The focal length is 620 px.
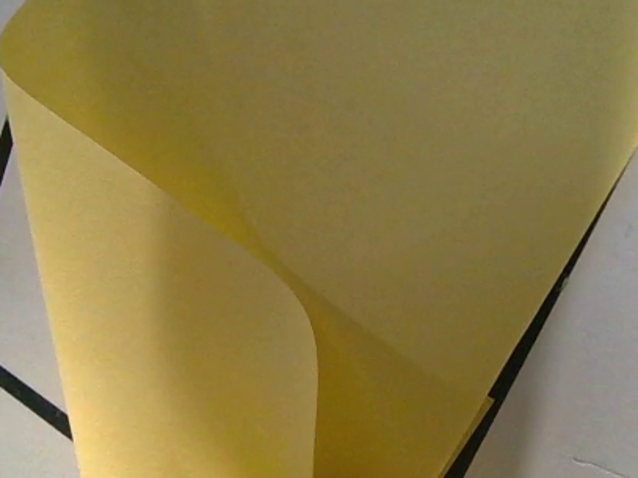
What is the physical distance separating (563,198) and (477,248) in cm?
1.2

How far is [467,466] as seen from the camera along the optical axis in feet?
0.274

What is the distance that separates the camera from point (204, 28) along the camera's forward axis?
0.334 feet

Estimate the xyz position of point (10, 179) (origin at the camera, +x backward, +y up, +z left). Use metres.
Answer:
(-0.119, 0.012, 0.060)

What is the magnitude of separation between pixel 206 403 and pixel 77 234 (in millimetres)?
39

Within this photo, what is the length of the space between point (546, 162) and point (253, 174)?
0.138 ft

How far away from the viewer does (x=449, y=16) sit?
0.289 ft

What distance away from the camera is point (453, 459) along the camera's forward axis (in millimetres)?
84

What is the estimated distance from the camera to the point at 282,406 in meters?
0.092

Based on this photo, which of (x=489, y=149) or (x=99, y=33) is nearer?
(x=489, y=149)

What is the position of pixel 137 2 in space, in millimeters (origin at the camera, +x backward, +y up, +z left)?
(-107, 40, 31)

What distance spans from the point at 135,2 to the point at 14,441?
0.279 feet

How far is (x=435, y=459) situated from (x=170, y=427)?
1.72 inches

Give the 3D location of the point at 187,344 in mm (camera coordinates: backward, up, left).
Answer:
(-99, -17, 22)

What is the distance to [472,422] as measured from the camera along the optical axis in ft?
0.274

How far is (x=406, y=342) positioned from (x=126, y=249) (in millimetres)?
50

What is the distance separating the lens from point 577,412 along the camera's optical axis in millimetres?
79

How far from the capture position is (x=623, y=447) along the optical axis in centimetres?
7.7

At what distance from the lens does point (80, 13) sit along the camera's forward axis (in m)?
0.111

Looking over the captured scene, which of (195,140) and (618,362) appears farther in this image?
(195,140)
